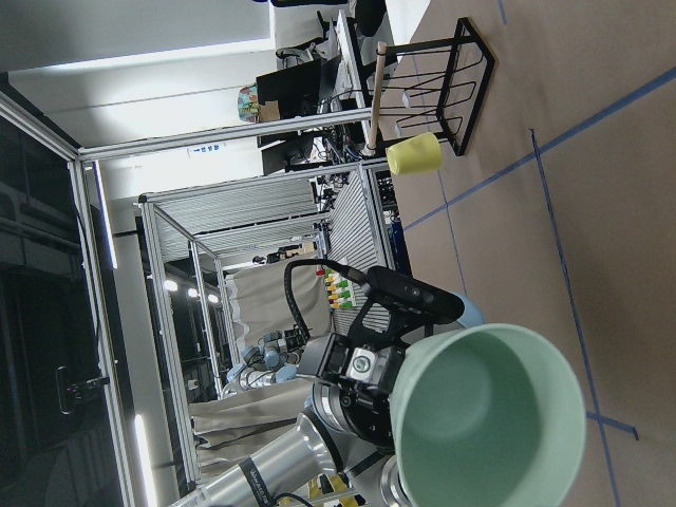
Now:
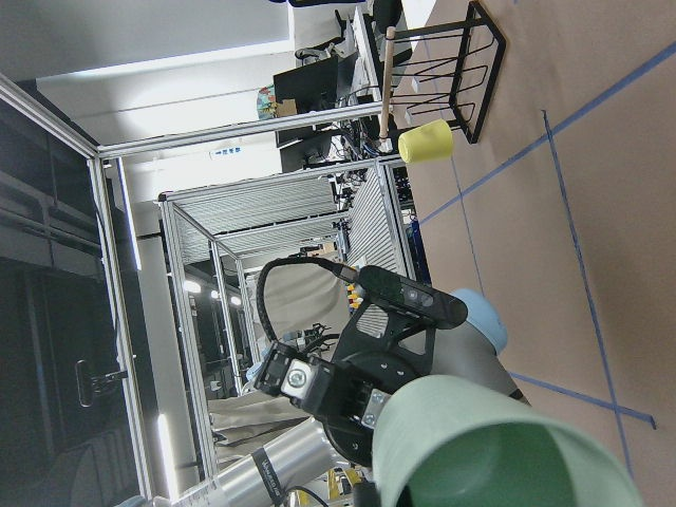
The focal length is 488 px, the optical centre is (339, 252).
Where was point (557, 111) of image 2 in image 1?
[545, 131]
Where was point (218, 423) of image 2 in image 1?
[199, 426]
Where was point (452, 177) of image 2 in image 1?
[438, 187]
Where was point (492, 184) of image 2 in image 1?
[479, 196]
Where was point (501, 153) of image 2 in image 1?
[488, 167]
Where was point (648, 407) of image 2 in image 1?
[629, 417]
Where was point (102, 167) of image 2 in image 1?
[83, 170]
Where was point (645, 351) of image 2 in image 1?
[628, 364]
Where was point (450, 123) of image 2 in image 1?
[437, 135]
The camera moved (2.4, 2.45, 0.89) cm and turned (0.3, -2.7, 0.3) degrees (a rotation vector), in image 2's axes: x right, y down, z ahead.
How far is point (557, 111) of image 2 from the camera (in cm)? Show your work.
Same point in image 1: (545, 131)
Lens distortion: small
Corrected for the turn = (545, 131) rotated by (-0.3, 2.7, -0.3) degrees = (572, 130)
Disparity in y = 130 − 111 = 19 px
Pixels from centre = 130 − 252 = -122 px
Depth = (focal length × move down − pixels from centre × move ahead) ÷ disparity = (488 × 2.45 − (-122) × 0.89) ÷ 19 = (1195.6 − (-108.58)) ÷ 19 = 1304.18 ÷ 19 = 68.6 cm
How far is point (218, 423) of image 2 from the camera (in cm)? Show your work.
Same point in image 1: (199, 426)
Lens distortion: small
Corrected for the turn = (199, 426) rotated by (-0.3, 2.7, -0.3) degrees = (224, 427)
Disparity in x = 224 − 218 = 6 px, too small to triangulate
Estimated depth ≈ 191.3 cm
